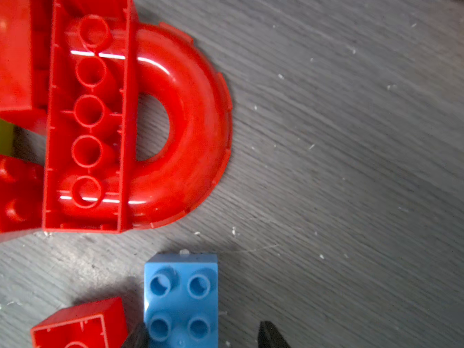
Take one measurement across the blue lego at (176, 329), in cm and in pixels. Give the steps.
Actual span ≈ 2.6 cm
Edges: (147, 329), (217, 330)
Span in pixels = sqrt((217 - 147)^2 + (330 - 329)^2) = 70 px
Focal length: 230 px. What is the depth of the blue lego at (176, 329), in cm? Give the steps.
Depth = focal length * actual span / span in pixels = 230 * 2.6 / 70 = 8.5 cm
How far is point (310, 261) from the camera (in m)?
0.115
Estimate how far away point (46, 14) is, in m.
0.098
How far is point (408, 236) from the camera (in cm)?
11.4
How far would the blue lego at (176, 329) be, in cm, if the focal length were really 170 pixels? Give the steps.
Depth = focal length * actual span / span in pixels = 170 * 2.6 / 70 = 6.3 cm
